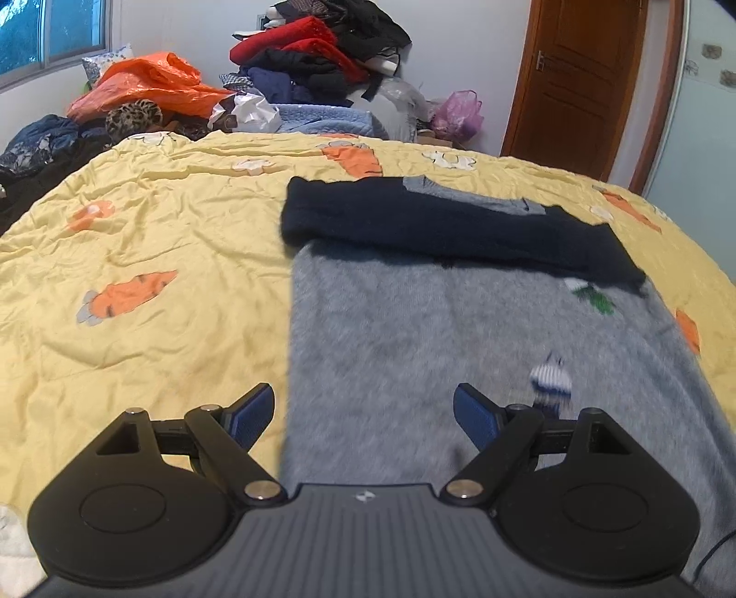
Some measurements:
(1) Can you tell how far the spot at x=585, y=89 is from the camera? Roughly is fine.
Solution: 164 centimetres
(2) Compute the depth of the spot at x=606, y=210 in camera coordinates. Roughly is fine.
Solution: 52 centimetres
(3) distance from camera to the spot at x=614, y=474? Roughly is fine.
Solution: 5 centimetres
